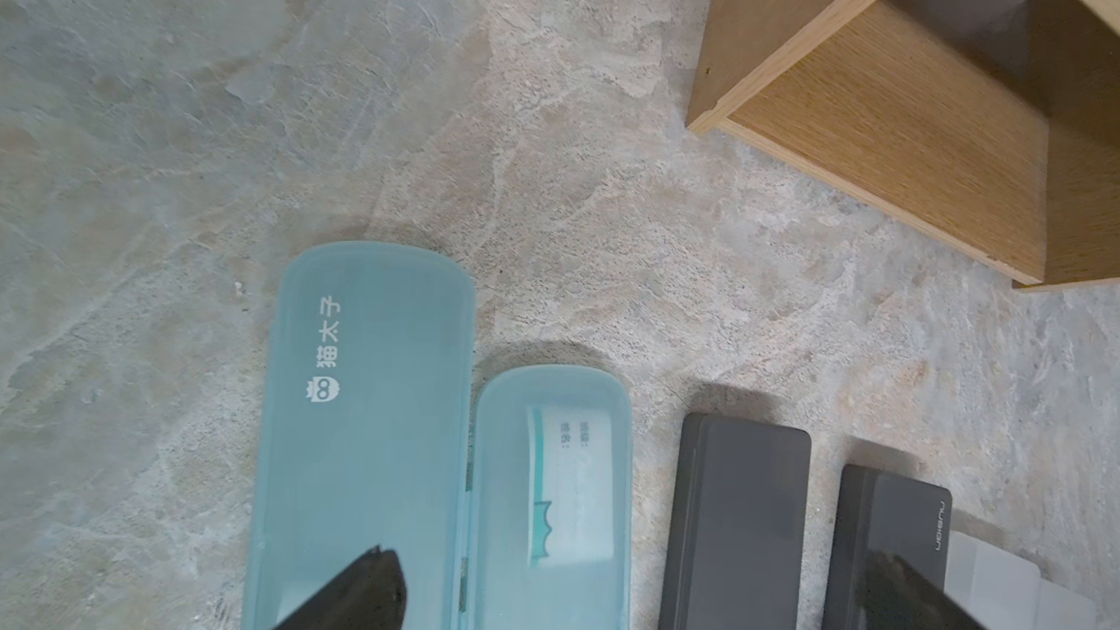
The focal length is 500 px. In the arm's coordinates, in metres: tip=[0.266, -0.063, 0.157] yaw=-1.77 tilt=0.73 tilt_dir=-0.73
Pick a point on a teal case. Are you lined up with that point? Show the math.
Teal case: pixel (383, 468)
Spot straight below the gripper: (505, 453)
Error right in the image ~ -0.047 m
Error up in the image ~ -0.002 m
Image right, in the arm's axes = (cos(yaw), sin(yaw)) = (cos(-1.77), sin(-1.77)) = (-0.198, -0.980)
Image up, in the arm's axes = (-sin(yaw), cos(yaw)) = (0.980, -0.198)
Move = error right * image right + error up * image up = -0.047 * (-0.198, -0.980) + (-0.002) * (0.980, -0.198) = (0.007, 0.046) m
New position = tip + move = (0.266, -0.063) + (0.007, 0.046) = (0.273, -0.017) m
Length of the move = sqrt(0.007**2 + 0.046**2) = 0.047 m
Lined up (within 0.02 m)? 0.047 >= 0.02, so no
